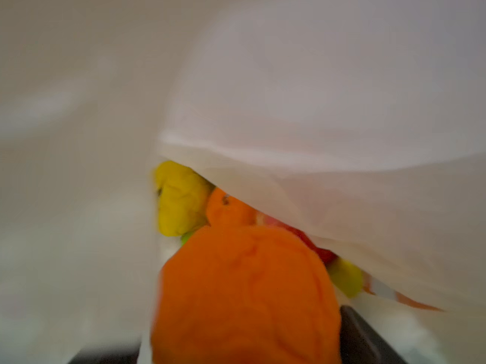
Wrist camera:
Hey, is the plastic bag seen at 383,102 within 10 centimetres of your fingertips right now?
No.
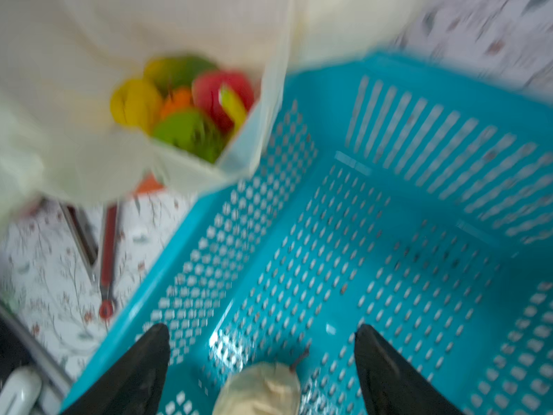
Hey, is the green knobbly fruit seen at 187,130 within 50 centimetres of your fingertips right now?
Yes.
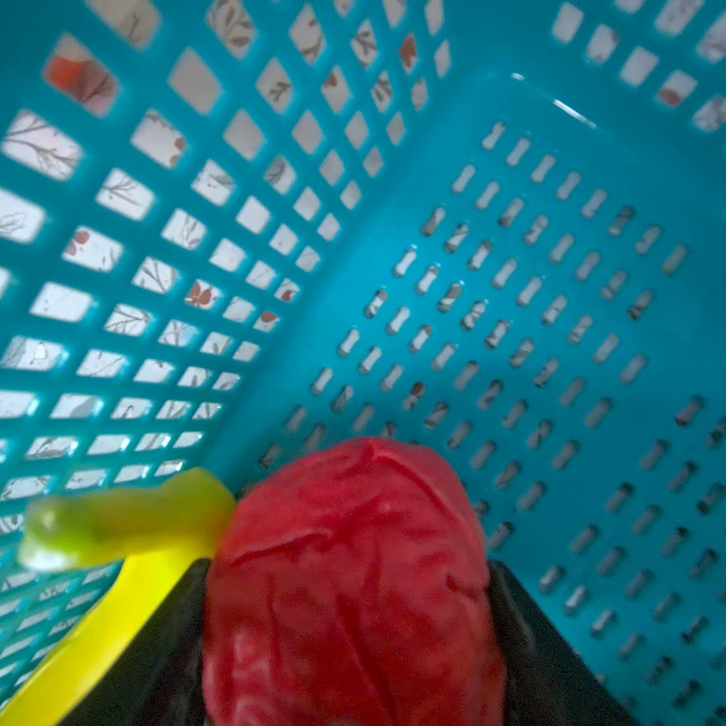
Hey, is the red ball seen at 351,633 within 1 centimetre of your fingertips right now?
No.
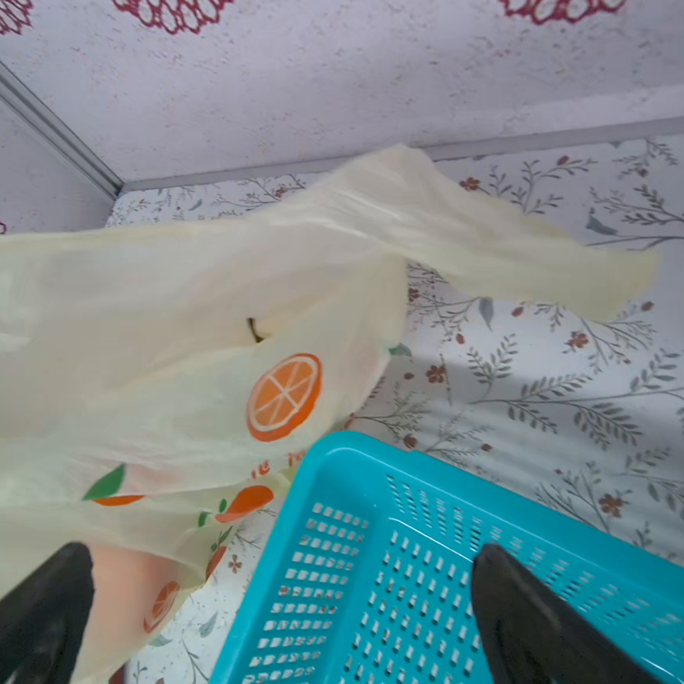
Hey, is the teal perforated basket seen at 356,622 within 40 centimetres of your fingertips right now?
Yes.
